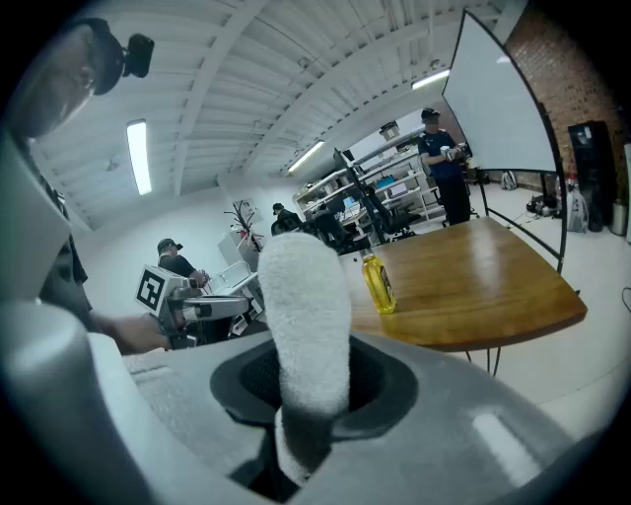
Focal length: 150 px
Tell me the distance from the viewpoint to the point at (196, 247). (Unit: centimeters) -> approximately 217.3 centimeters
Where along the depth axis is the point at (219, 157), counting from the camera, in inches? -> approximately 85.3 inches
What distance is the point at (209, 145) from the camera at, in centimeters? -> approximately 175.7 centimeters
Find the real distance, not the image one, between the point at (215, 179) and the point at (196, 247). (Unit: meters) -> approximately 1.594 meters
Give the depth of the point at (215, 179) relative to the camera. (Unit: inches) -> approximately 105.3 inches
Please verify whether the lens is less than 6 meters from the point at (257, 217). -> yes
